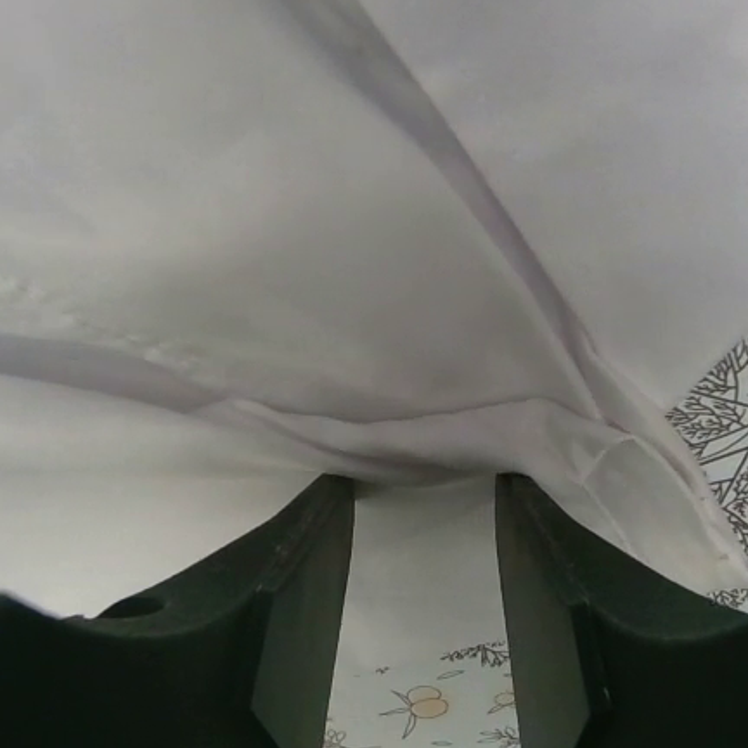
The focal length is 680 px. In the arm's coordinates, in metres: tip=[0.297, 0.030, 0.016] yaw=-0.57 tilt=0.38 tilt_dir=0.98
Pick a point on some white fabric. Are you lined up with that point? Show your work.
White fabric: pixel (404, 227)
Where the gripper would land: (423, 482)
Error right in the image ≈ -0.003 m
Error up in the image ≈ 0.056 m
Image right, in the arm's axes = (cos(yaw), sin(yaw)) = (cos(-0.57), sin(-0.57)) = (0.842, -0.540)
Image up, in the arm's axes = (-sin(yaw), cos(yaw)) = (0.540, 0.842)
Move = error right * image right + error up * image up = -0.003 * (0.842, -0.540) + 0.056 * (0.540, 0.842) = (0.028, 0.049) m
Target = tip + move = (0.297, 0.030) + (0.028, 0.049) = (0.325, 0.079) m
Distance to move = sqrt(0.028^2 + 0.049^2) = 0.056 m
Lined up (within 0.02 m)? 0.056 >= 0.02, so no
